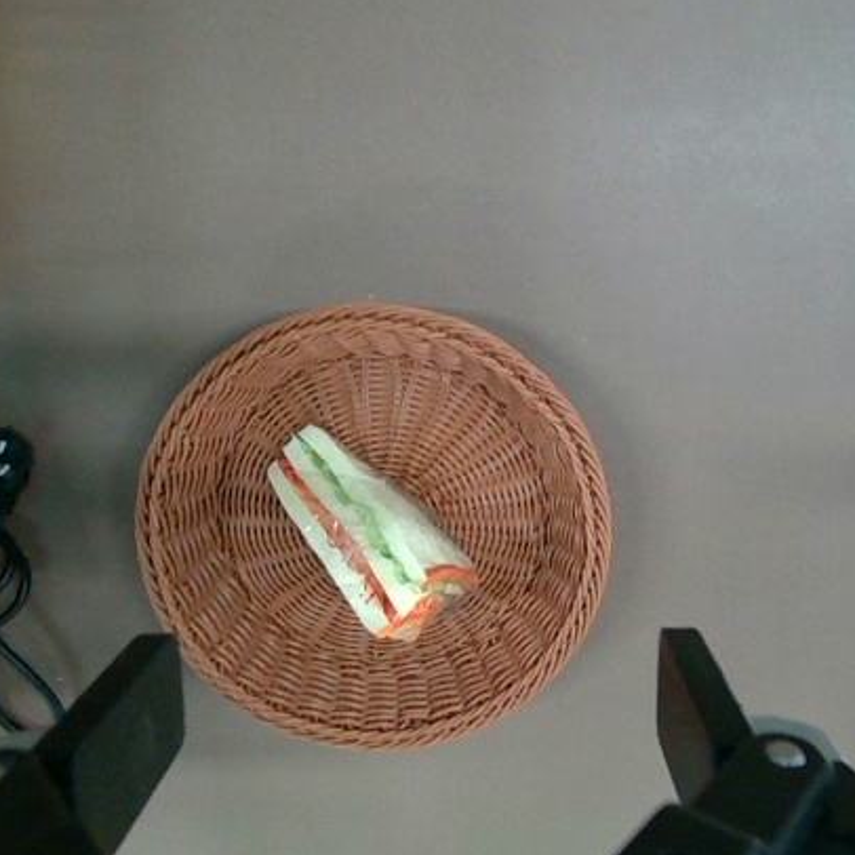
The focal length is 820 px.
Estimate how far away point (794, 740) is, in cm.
10.6
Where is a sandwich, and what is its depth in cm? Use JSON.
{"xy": [367, 565], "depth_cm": 45.6}
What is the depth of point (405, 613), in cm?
43.6
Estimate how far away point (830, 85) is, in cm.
52.2
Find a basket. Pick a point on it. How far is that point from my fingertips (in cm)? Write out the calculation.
Where the fingertips would meet: at (465, 630), depth ≈ 16.3 cm
Basket: at (544, 420), depth ≈ 50.0 cm
Forward = object depth - fingertip depth = 50.0 - 16.3 = 33.7 cm
Right of the fingertips ≈ 2.3 cm
Down from the fingertips ≈ -2.1 cm
Total distance = sqrt(forward^2 + right^2 + down^2) = sqrt(33.7^2 + 2.3^2 + (-2.1)^2) = 33.8 cm
